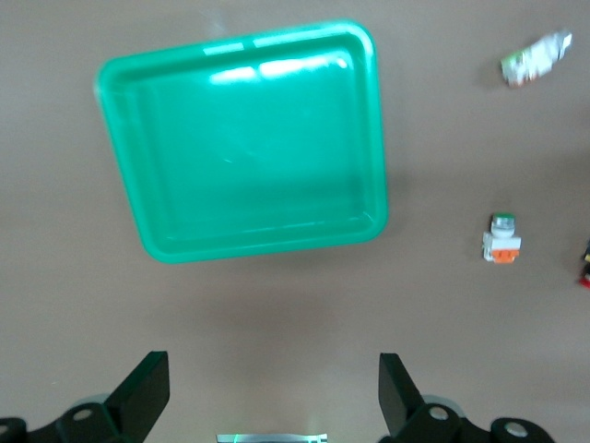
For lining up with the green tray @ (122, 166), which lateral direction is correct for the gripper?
left
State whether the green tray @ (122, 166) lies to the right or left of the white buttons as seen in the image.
left
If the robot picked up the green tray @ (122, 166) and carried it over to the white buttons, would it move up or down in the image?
down
